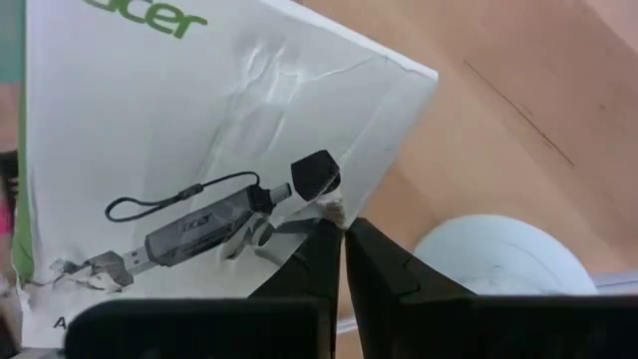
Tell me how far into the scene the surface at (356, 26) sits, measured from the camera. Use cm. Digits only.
15.4

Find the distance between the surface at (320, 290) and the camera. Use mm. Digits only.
60

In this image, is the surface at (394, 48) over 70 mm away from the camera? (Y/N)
Y

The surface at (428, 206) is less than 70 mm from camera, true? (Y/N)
N

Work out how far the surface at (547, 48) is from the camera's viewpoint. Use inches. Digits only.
4.7

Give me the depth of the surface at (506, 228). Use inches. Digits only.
4.9

